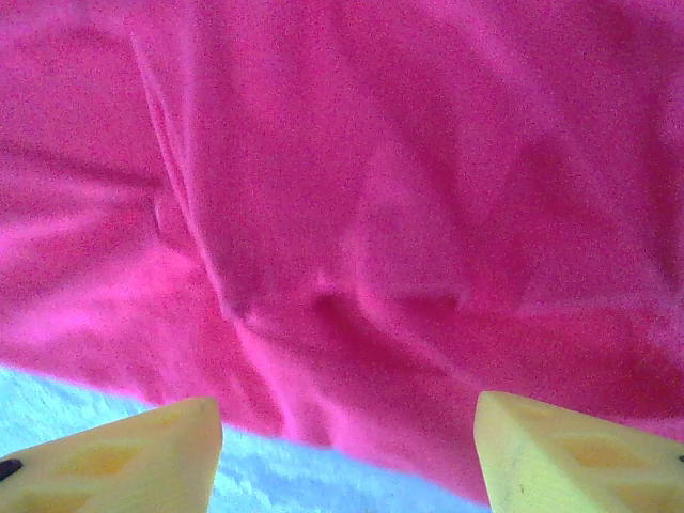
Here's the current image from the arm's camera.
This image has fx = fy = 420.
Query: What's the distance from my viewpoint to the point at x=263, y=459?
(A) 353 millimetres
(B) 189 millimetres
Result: (B) 189 millimetres
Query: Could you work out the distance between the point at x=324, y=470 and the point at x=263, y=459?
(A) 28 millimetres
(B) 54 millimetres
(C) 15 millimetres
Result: (A) 28 millimetres
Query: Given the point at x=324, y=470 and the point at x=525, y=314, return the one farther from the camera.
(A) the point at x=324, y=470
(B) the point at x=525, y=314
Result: (A) the point at x=324, y=470
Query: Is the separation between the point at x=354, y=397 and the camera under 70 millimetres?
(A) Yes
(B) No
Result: (B) No
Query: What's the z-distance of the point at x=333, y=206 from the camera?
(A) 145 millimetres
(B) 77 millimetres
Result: (A) 145 millimetres
